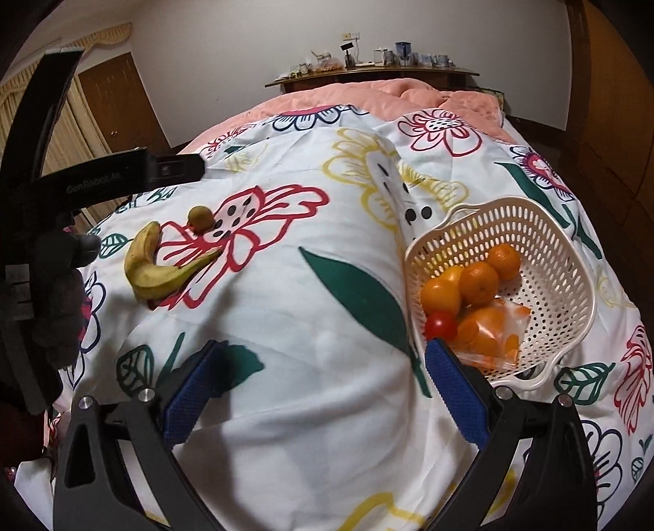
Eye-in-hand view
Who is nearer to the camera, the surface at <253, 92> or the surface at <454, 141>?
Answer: The surface at <454, 141>.
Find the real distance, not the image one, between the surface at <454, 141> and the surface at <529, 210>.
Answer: About 24 centimeters.
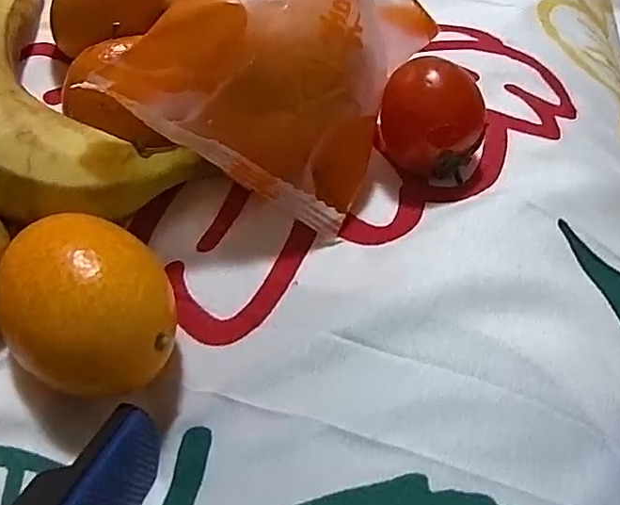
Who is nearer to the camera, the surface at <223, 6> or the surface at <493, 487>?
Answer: The surface at <493, 487>.
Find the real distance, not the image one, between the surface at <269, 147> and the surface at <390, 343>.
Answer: About 5 centimeters.
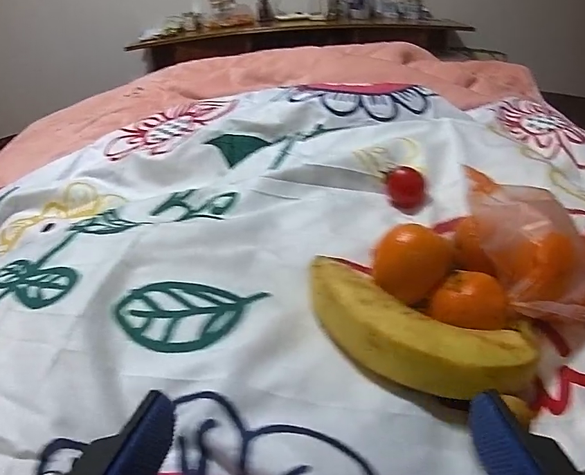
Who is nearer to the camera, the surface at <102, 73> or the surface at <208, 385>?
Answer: The surface at <208, 385>.
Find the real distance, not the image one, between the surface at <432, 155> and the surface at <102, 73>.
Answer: About 304 centimeters.
